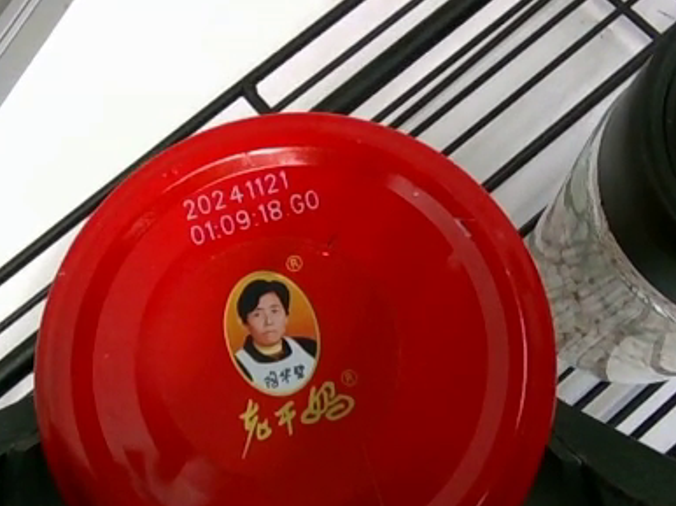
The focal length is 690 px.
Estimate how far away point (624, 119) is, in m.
0.12
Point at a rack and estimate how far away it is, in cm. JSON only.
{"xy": [491, 44], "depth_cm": 39.3}
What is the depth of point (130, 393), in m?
0.09
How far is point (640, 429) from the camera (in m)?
0.34
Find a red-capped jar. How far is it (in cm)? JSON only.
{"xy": [296, 368], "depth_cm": 9.0}
